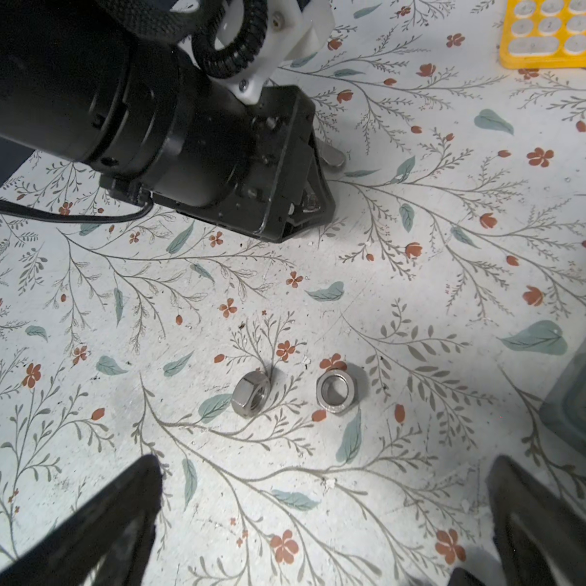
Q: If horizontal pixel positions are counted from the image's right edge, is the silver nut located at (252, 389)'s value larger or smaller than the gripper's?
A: Larger.
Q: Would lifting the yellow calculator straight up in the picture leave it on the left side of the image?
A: No.
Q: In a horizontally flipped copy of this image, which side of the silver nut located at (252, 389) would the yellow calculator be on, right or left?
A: Left.
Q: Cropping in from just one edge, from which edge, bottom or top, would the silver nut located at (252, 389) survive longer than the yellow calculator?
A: Top.
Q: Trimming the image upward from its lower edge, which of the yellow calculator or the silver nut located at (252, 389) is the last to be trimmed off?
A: The yellow calculator.
